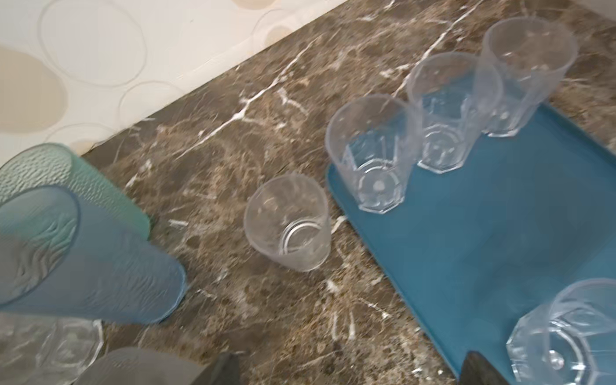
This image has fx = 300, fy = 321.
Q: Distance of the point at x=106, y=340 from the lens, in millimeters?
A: 335 mm.
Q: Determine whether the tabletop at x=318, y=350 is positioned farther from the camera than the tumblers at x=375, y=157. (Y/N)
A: N.
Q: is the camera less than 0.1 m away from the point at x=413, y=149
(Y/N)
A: N.
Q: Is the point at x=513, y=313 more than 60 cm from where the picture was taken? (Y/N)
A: N.
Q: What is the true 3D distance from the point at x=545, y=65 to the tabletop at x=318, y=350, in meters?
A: 0.357 m.
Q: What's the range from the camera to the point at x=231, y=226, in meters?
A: 0.359 m.
